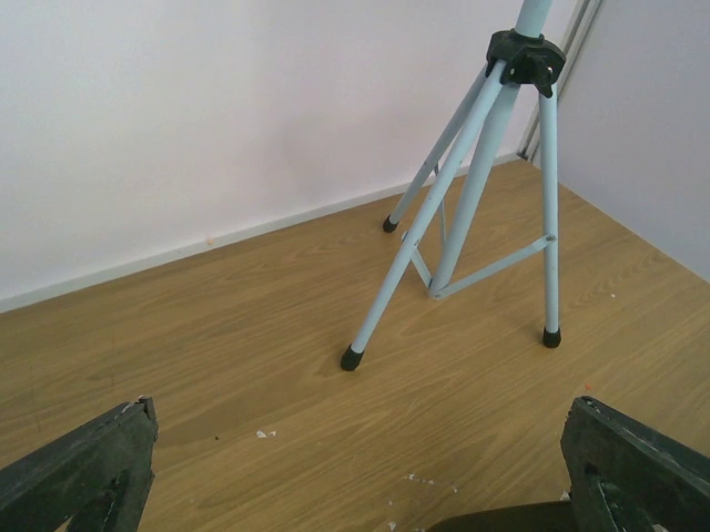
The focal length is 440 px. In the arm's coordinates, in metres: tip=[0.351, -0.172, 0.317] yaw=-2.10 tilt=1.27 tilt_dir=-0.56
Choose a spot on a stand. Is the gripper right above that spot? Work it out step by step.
Stand: at (477, 190)
Going straight down, the gripper lands: below the image
Error right in the image ≈ 0.131 m
Error up in the image ≈ 0.307 m
Image right, in the arm's axes = (cos(yaw), sin(yaw)) = (cos(-2.10), sin(-2.10)) = (-0.505, -0.863)
Image up, in the arm's axes = (-sin(yaw), cos(yaw)) = (0.863, -0.505)
Move = error right * image right + error up * image up = 0.131 * (-0.505, -0.863) + 0.307 * (0.863, -0.505) = (0.199, -0.268) m
Target = tip + move = (0.351, -0.172) + (0.199, -0.268) = (0.550, -0.440) m
Distance to move = sqrt(0.199^2 + (-0.268)^2) = 0.334 m
Lined up (within 0.02 m)? 0.334 >= 0.02, so no
